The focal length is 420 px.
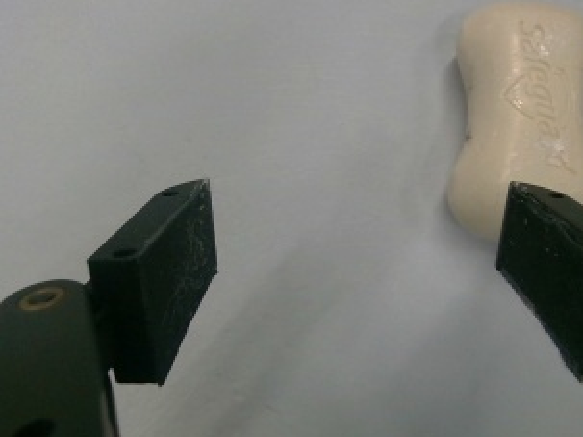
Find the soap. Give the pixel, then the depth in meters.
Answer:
[524, 118], 0.132 meters

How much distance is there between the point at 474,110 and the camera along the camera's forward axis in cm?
14.6

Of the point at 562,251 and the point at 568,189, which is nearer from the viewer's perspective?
the point at 562,251

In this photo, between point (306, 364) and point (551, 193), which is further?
point (306, 364)

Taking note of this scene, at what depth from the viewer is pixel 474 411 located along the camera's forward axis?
0.456 ft

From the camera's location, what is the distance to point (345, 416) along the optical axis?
142mm

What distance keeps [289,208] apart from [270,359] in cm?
5.5

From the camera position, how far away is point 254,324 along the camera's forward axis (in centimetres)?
15.2

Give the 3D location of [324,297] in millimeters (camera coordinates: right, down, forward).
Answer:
(12, 29, 153)

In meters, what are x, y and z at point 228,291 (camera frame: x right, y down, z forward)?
(-0.023, 0.027, 0.156)

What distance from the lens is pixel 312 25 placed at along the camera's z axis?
182mm

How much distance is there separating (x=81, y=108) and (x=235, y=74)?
6.4 centimetres

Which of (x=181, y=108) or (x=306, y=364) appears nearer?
(x=306, y=364)

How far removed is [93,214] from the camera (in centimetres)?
16.7

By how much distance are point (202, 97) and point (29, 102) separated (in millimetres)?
70

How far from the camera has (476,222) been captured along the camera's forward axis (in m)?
0.137

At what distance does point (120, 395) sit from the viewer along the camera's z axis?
0.149 meters

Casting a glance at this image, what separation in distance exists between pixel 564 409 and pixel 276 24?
18.8cm
